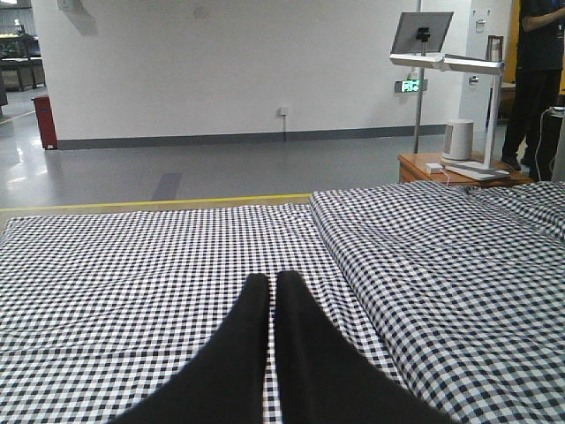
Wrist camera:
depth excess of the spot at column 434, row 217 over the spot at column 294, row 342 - 115 cm
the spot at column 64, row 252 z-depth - 122 cm
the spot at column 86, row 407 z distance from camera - 69 cm
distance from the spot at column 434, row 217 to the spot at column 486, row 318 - 50 cm
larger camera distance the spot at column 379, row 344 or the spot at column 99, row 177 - The spot at column 99, row 177
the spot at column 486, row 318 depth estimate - 77 cm
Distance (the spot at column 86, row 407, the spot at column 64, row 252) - 62 cm
